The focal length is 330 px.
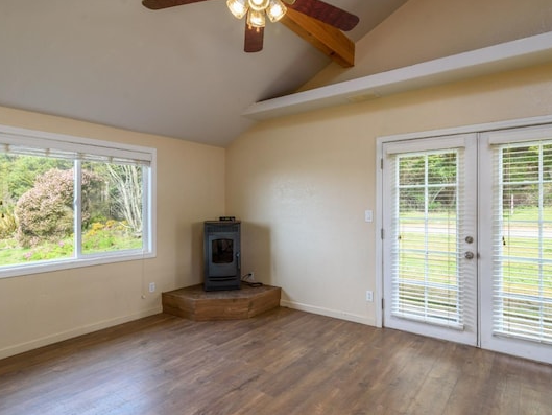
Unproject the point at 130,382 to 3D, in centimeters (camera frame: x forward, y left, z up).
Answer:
(254, 109, -132)

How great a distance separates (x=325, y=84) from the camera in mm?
3994

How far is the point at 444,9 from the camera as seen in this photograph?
3175 mm

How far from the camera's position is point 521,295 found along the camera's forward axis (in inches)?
108

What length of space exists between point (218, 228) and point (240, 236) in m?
0.39

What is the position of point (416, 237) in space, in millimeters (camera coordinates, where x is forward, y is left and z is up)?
(3284, -1442, -309)

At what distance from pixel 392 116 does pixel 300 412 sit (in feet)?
9.33

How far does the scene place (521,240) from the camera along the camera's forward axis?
275cm

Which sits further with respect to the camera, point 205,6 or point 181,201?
point 181,201

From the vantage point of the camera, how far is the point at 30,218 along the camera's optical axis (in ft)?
10.6

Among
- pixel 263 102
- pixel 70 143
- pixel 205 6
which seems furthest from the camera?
pixel 263 102

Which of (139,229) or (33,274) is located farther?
(139,229)

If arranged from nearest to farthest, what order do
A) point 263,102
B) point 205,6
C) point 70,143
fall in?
1. point 205,6
2. point 70,143
3. point 263,102

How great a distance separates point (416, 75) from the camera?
2915 millimetres

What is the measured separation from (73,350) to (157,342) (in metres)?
0.72

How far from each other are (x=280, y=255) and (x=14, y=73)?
321 centimetres

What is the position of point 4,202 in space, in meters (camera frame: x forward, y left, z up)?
(3.05, 2.43, 0.05)

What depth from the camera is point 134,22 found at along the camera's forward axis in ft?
8.68

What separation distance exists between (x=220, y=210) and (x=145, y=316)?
5.71ft

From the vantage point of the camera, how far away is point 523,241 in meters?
2.74

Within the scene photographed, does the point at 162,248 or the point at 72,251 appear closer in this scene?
the point at 72,251

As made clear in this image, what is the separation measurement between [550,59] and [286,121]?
107 inches

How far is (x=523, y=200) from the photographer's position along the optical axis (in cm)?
273
